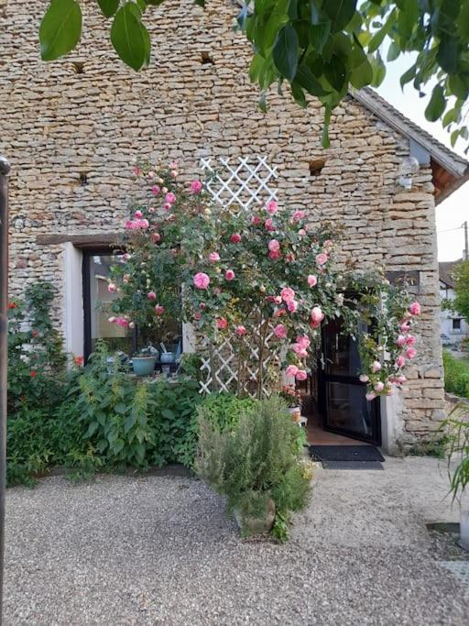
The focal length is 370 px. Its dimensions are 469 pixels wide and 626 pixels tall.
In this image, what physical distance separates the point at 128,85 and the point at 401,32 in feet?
14.7

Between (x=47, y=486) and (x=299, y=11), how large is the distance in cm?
402

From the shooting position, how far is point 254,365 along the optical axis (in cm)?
413

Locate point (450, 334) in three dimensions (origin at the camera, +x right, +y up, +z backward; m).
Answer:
(15.34, -1.56, -26.61)

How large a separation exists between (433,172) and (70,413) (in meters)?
4.97

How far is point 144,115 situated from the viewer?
4.66 m

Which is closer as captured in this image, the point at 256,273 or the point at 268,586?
the point at 268,586

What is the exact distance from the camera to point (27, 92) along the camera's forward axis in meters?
4.78

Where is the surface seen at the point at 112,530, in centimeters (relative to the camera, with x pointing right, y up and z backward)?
(-88, -156, -269)

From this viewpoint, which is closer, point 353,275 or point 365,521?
point 365,521

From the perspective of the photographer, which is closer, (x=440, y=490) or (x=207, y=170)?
(x=440, y=490)

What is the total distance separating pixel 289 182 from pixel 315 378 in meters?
3.40

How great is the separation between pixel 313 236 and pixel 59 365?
10.8 ft

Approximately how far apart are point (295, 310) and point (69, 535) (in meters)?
2.41

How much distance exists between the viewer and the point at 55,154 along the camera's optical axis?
473cm

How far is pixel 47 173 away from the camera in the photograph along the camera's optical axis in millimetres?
4746

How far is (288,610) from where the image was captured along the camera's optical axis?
1.87m

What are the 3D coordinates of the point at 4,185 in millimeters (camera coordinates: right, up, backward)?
(-702, 388, -1140)

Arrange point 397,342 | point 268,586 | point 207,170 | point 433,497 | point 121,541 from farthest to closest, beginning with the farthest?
point 207,170, point 397,342, point 433,497, point 121,541, point 268,586

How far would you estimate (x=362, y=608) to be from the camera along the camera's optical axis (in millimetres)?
1882

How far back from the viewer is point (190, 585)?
6.87 feet

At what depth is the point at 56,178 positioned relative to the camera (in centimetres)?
473

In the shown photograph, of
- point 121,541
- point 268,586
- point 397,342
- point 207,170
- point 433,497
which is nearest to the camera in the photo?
point 268,586
